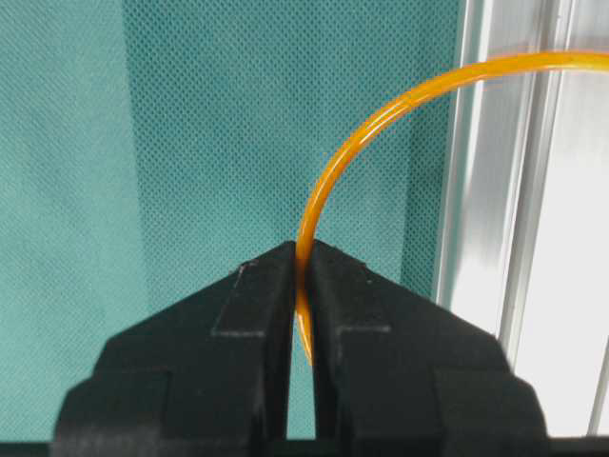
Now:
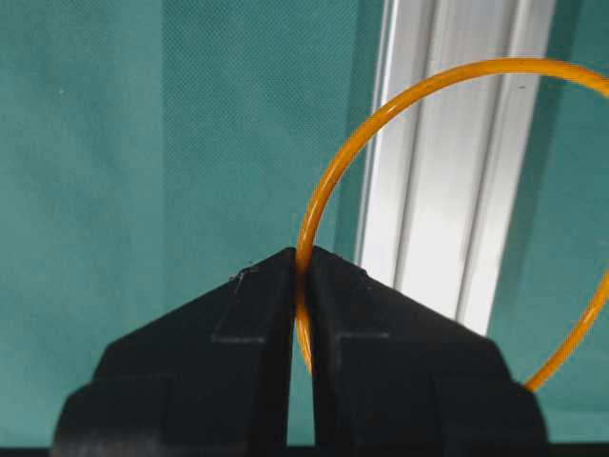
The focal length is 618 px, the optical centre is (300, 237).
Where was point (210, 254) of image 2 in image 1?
hidden
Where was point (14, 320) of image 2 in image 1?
out of view
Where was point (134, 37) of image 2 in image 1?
[95, 30]
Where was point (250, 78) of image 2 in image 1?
[271, 83]
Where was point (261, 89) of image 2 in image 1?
[287, 98]
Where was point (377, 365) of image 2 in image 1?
on the gripper
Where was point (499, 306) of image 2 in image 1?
out of view
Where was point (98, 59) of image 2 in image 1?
[46, 65]
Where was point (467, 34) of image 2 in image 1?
out of view
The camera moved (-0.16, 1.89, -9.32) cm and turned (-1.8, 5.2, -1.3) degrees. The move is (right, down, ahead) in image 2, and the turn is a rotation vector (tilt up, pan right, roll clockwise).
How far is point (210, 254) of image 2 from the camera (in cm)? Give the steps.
Match in image 1: hidden, so can't triangulate
Estimated depth ~ 29.8 cm
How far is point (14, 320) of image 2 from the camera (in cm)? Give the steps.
Match in image 1: out of view, so can't triangulate
Estimated depth ~ 31.0 cm
